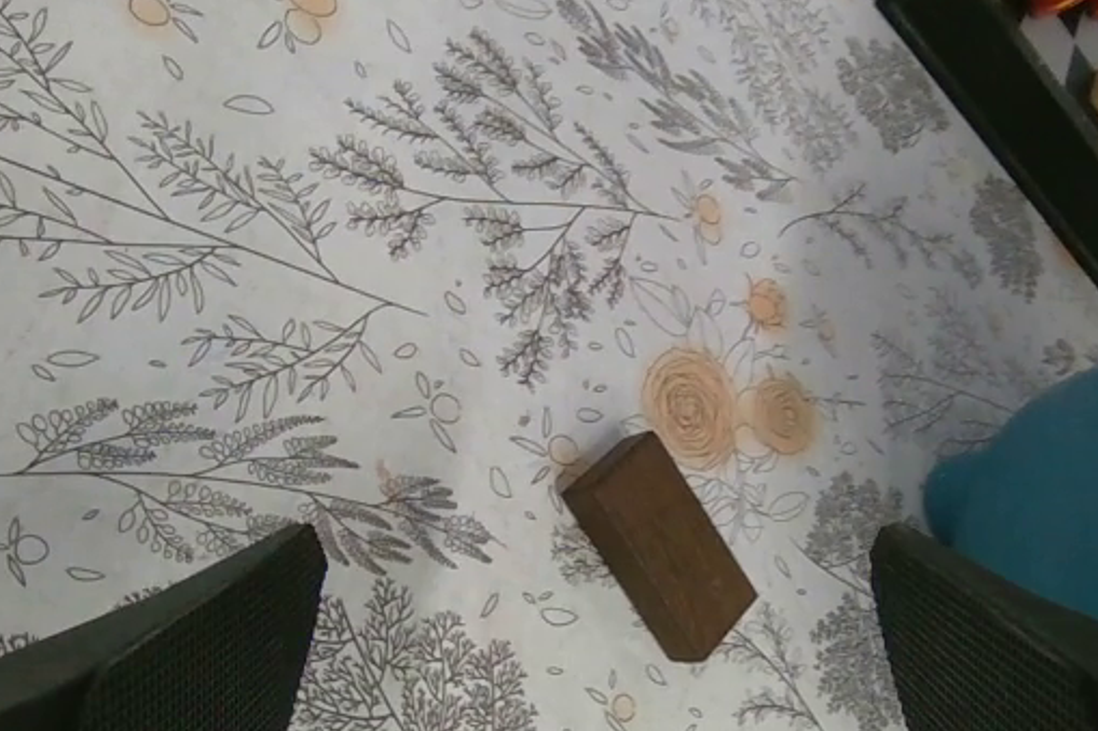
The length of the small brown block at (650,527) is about 6.1 centimetres.
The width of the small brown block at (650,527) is 3.1 centimetres.
